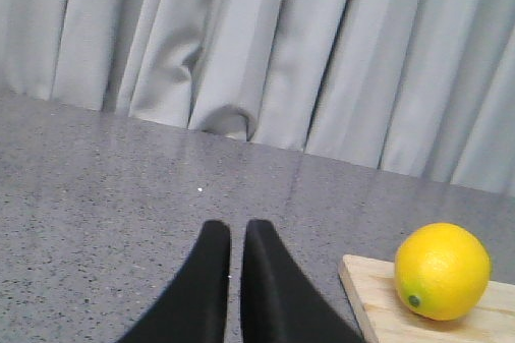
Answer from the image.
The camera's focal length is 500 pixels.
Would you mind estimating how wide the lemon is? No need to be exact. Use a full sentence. The true width of the lemon is 78 millimeters.
